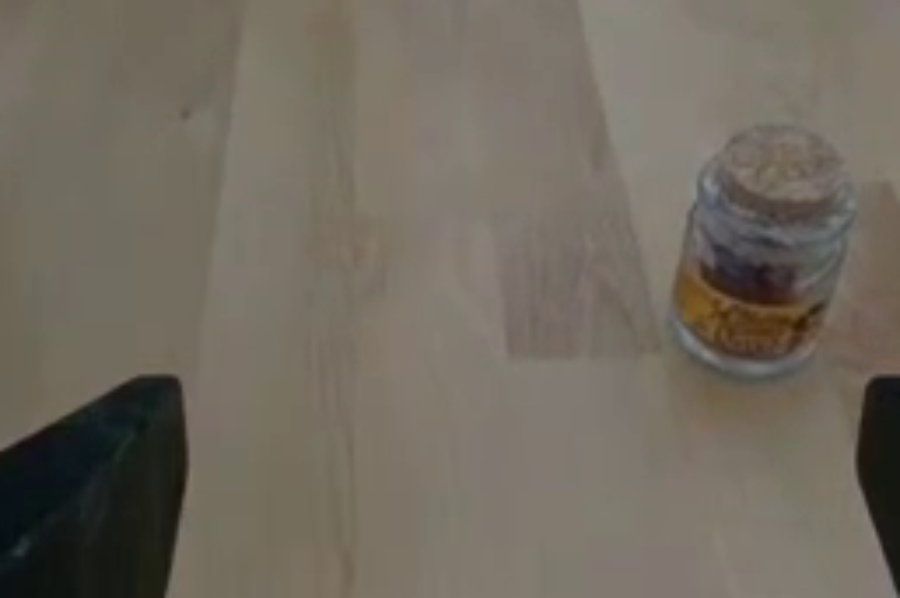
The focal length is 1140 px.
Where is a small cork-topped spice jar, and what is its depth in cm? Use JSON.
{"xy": [772, 218], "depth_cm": 27.1}
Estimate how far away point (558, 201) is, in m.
0.352
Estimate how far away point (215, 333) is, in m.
0.315
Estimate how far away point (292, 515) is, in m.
0.272
